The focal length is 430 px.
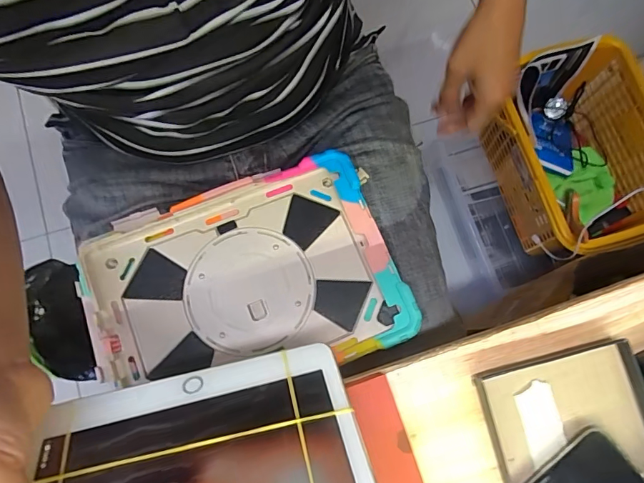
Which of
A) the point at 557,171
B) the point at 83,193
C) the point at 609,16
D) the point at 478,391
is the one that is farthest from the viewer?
the point at 609,16

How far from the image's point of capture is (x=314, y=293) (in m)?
0.39

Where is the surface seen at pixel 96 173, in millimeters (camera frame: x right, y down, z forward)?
(-217, -65, 438)

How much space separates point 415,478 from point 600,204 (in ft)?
2.27

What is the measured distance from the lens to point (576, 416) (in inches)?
10.08

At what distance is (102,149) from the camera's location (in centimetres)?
44.6

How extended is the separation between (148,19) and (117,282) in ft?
0.74

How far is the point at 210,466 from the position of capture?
22.3cm

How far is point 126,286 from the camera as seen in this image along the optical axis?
39.4 centimetres

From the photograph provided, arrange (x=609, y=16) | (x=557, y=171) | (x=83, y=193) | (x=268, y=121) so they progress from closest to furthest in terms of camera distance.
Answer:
(x=268, y=121) < (x=83, y=193) < (x=557, y=171) < (x=609, y=16)

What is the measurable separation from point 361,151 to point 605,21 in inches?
46.24

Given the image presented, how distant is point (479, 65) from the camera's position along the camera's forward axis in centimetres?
39.3

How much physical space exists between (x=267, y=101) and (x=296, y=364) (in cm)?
23.2

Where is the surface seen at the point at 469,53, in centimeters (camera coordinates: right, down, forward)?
(13.8, -17.5, 39.4)

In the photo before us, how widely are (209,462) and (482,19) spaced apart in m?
0.40

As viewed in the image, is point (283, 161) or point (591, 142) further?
point (591, 142)

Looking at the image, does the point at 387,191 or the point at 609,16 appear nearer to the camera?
the point at 387,191

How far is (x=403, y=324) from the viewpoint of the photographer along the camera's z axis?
0.37 metres

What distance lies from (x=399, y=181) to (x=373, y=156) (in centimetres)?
3.6

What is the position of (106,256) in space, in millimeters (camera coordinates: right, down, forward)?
(-188, 14, 397)

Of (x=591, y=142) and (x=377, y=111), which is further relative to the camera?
(x=591, y=142)

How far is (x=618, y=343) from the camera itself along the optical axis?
0.858ft

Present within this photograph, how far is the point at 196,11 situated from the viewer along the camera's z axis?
10.76 inches
